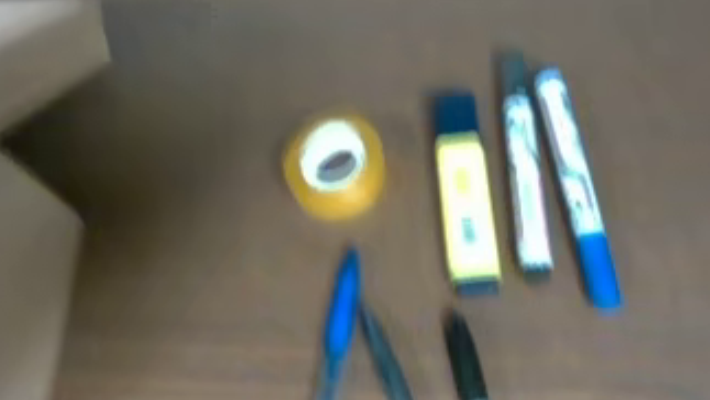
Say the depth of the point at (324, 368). About 36.7 centimeters.
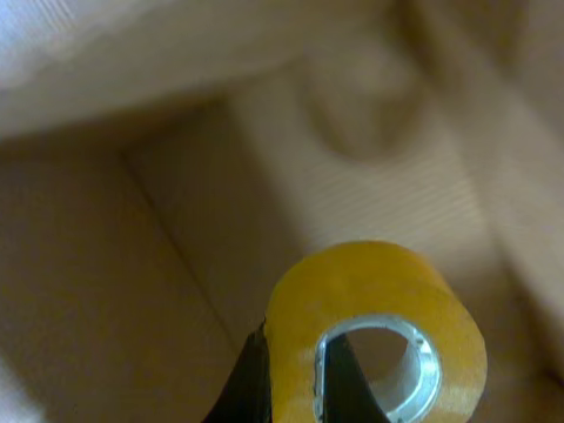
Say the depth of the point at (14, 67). About 15.7 centimeters.
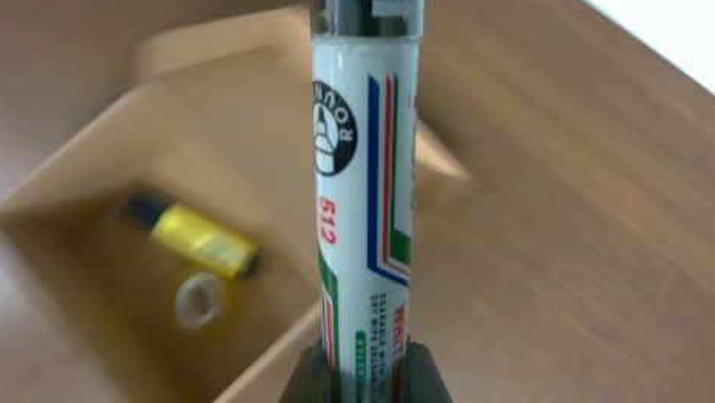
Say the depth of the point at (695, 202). About 41.5 centimeters.
